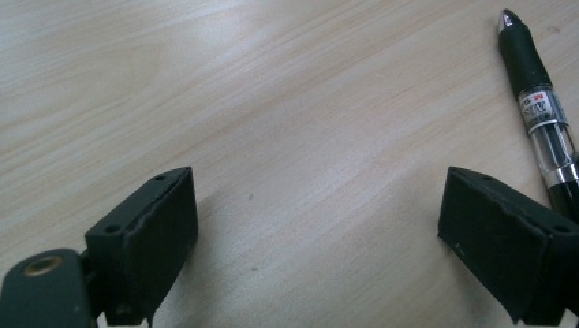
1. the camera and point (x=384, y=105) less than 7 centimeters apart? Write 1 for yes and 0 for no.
0
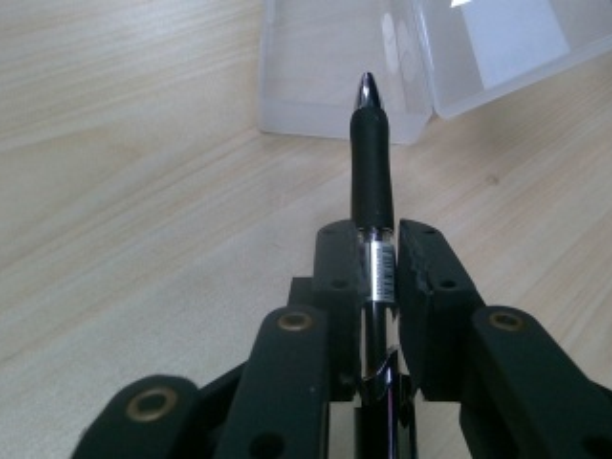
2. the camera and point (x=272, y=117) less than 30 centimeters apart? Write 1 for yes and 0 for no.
1
